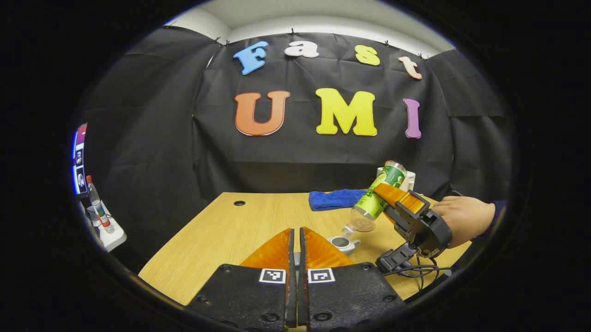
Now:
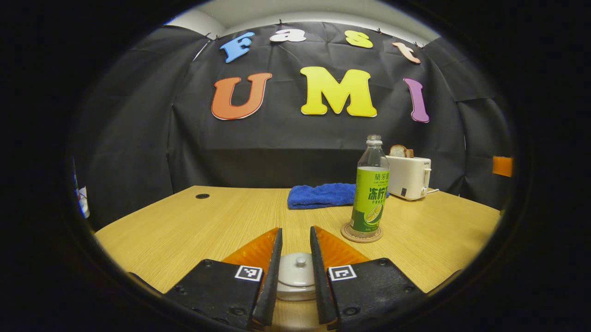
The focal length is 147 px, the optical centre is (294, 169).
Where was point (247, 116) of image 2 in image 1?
[270, 133]
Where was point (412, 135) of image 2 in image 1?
[404, 149]
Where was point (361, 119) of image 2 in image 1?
[364, 137]
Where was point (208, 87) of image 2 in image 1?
[228, 100]
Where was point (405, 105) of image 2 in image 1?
[402, 124]
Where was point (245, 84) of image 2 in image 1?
[265, 101]
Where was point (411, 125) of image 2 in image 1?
[404, 141]
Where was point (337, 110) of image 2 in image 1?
[345, 131]
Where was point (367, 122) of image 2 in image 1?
[368, 140]
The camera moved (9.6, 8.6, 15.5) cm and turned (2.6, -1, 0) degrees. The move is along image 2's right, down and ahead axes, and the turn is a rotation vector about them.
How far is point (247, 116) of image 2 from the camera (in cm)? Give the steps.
In image 1: (270, 133)
Lens distortion: too large to triangulate
Estimated depth: about 58.1 cm
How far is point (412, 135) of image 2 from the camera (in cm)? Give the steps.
In image 1: (404, 149)
Lens distortion: too large to triangulate
Estimated depth: about 53.5 cm
